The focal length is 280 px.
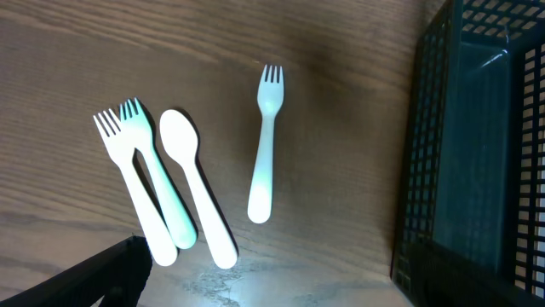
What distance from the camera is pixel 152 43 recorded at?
0.967ft

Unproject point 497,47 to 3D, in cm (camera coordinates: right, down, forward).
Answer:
(23.9, -11.4, 29.3)

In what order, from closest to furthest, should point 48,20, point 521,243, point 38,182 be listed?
point 521,243, point 38,182, point 48,20

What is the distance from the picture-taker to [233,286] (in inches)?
10.18

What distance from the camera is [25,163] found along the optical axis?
27.3 cm

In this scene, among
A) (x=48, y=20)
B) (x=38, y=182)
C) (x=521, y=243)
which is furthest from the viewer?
(x=48, y=20)

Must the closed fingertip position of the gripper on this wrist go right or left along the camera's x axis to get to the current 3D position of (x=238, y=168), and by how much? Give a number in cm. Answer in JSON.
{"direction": "left", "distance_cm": 3.6}

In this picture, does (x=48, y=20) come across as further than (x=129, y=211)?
Yes

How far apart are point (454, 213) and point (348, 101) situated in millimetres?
151

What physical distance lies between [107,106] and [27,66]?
0.321 feet

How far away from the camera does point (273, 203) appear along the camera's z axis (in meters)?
0.271

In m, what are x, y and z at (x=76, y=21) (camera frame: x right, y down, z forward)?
(-0.216, -0.144, 0.297)

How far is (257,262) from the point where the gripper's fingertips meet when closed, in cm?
18.1

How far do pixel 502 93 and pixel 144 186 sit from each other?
0.380m

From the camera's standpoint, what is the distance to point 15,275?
25.7 centimetres

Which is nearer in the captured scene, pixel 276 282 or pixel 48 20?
pixel 276 282

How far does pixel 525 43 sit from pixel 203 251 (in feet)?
1.251

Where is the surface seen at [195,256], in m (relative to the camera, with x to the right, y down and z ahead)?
(-0.075, 0.097, 0.262)

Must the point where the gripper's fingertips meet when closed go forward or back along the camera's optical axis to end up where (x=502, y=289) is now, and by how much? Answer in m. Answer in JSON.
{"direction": "back", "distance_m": 0.036}

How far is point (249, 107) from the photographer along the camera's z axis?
0.285 m

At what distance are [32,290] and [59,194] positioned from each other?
26.1 cm

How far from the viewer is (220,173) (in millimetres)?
274

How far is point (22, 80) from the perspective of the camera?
0.937ft

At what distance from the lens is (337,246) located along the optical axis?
26.5 centimetres

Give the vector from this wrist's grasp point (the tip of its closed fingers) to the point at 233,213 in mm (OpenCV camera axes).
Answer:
(-39, 24, 173)
